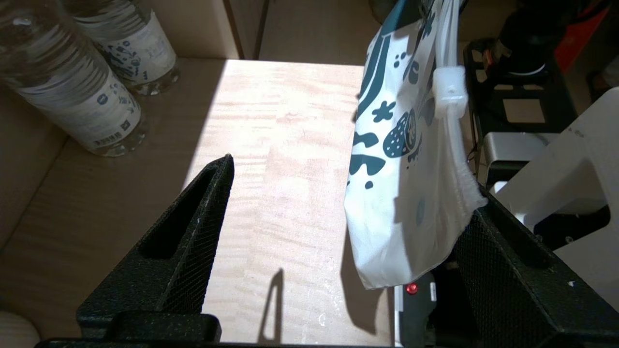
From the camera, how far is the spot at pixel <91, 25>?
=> 28.1 cm
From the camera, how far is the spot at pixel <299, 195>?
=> 29.7 cm
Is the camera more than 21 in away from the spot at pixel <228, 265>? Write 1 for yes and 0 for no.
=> 0
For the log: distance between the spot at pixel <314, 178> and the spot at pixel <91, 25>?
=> 24.5 cm
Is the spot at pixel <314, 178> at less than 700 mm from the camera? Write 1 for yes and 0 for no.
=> 1
